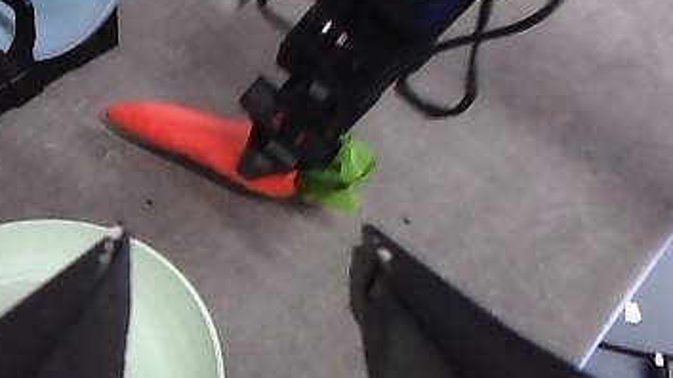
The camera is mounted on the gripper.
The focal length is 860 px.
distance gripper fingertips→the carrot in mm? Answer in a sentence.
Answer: The gap from the gripper tips to the carrot is around 420 millimetres.
